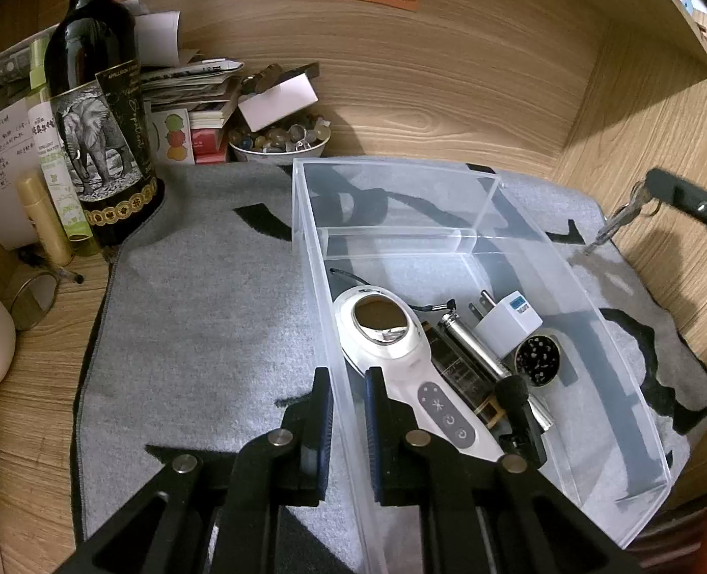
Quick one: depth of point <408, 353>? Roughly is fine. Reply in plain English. Point <408, 353> lies at roughly 15 cm from the camera.
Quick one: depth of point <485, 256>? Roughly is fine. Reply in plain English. Point <485, 256> lies at roughly 25 cm from the camera.
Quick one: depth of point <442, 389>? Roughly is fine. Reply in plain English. Point <442, 389> lies at roughly 15 cm from the camera.
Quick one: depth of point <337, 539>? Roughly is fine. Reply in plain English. Point <337, 539> lies at roughly 11 cm from the camera.
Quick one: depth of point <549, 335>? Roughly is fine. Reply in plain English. Point <549, 335> lies at roughly 18 cm from the camera.
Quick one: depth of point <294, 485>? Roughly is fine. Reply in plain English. Point <294, 485> lies at roughly 6 cm from the camera.
